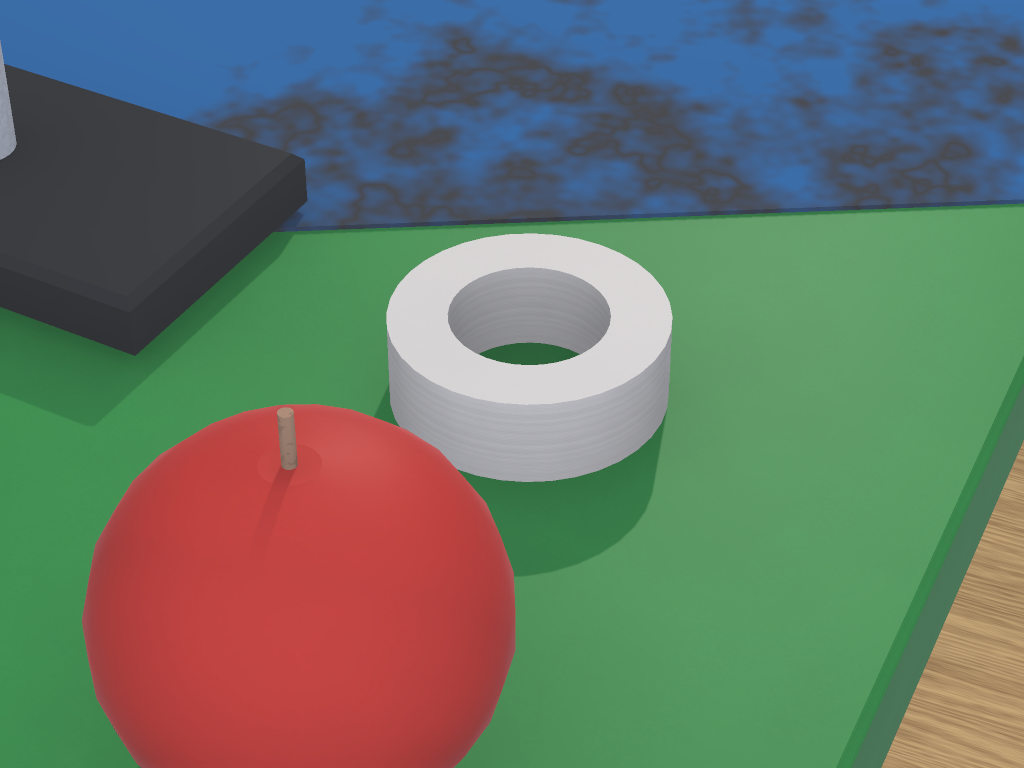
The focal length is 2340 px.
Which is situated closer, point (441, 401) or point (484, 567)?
point (484, 567)

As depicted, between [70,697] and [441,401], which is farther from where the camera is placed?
[441,401]

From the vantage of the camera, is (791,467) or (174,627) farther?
(791,467)

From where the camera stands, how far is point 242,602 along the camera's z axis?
0.341m

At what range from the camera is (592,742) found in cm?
39.5

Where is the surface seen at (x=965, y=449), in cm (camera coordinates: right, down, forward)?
(8.8, 1.3, 45.5)

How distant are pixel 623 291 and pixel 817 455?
0.165 feet

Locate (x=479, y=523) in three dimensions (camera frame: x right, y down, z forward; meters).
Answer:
(-0.005, 0.022, 0.364)

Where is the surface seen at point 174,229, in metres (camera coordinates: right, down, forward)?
(-0.070, -0.032, 0.487)

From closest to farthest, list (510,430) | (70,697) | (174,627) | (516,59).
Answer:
(174,627), (70,697), (510,430), (516,59)

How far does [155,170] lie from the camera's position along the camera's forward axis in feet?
1.655

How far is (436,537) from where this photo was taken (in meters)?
0.353

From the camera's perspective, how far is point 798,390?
0.470m

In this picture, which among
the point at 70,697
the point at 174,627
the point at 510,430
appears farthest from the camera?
the point at 510,430

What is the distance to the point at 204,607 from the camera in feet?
1.124

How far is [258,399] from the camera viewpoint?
1.536 ft

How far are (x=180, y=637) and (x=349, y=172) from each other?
0.206 metres

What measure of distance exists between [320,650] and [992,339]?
7.76 inches

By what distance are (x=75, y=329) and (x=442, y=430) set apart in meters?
0.085

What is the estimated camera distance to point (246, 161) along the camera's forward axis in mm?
507

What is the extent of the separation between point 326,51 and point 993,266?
174mm

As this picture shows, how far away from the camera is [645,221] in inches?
20.36

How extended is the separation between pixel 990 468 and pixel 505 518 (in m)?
0.098
